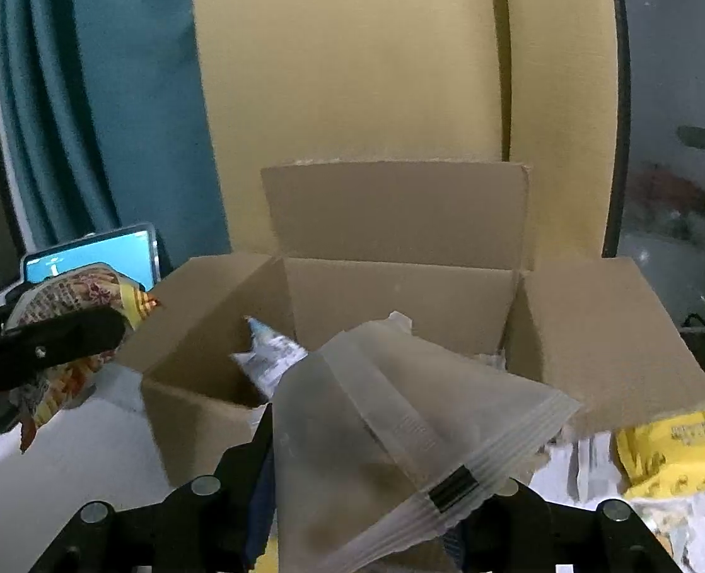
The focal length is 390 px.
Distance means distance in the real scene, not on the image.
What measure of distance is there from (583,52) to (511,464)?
0.30m

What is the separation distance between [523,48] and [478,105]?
0.240 ft

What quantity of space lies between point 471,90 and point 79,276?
32.6 cm

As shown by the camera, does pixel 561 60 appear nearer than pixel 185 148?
Yes

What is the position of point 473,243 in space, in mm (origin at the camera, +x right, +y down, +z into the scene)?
(118, -42, 365)

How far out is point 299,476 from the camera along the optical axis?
0.09 meters

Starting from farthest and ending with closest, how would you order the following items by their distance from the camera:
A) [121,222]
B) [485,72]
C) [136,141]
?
[121,222] > [136,141] > [485,72]

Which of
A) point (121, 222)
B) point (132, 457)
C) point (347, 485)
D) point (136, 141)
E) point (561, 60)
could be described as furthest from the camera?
point (121, 222)

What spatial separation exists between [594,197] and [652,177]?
0.28 meters

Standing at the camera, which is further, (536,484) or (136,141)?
(136,141)

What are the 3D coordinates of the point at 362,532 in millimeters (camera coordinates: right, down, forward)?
(2, 49, 67)

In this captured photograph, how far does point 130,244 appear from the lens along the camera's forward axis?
493mm

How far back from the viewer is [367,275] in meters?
0.42

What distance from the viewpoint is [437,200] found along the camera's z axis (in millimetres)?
352

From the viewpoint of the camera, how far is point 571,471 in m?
0.28

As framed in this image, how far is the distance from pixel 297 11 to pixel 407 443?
0.37 m

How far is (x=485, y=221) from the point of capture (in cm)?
34.9

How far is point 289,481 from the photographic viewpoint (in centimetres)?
8.4

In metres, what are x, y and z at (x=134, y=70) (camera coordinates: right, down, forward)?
(-0.285, -0.288, 0.396)

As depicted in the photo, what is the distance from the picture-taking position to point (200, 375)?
12.20 inches

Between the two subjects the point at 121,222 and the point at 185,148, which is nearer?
the point at 185,148

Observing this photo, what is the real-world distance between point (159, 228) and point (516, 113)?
0.48 meters

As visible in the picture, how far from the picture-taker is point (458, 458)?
2.80 inches
